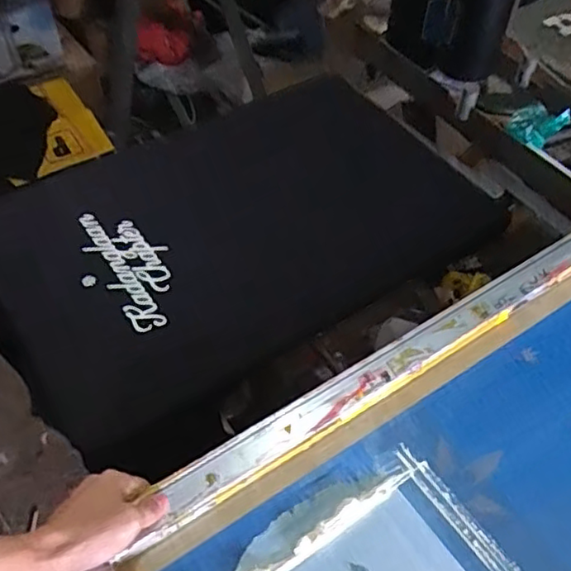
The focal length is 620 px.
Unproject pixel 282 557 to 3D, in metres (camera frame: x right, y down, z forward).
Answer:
(-0.003, 0.249, 0.550)

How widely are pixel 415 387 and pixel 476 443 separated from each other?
0.087 m

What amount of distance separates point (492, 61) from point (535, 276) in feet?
1.634

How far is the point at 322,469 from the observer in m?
0.611

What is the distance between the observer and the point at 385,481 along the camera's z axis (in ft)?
1.977

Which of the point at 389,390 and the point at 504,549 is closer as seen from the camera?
the point at 504,549

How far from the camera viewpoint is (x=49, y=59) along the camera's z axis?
7.173 feet

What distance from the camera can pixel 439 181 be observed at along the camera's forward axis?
3.051ft

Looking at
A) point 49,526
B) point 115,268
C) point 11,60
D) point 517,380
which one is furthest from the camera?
point 11,60

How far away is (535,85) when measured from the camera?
43.30 inches

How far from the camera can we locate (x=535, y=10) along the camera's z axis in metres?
1.300

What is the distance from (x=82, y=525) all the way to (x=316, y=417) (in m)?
0.243

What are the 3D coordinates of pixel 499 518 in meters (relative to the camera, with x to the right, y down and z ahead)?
(0.211, 0.229, 0.587)

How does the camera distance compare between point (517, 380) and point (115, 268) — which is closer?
point (517, 380)

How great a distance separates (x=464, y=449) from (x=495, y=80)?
73.2cm

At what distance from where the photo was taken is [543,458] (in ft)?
2.079

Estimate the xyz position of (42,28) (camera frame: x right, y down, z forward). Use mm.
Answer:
(-781, -825, 2067)

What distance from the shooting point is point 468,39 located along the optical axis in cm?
105.0

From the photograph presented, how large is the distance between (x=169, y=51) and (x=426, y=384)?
2184 millimetres

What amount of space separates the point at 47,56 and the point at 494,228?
6.033ft

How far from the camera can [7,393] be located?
5.584 feet

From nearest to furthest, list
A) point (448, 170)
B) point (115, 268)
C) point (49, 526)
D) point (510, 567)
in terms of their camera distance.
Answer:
point (49, 526), point (510, 567), point (115, 268), point (448, 170)

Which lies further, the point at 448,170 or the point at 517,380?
the point at 448,170
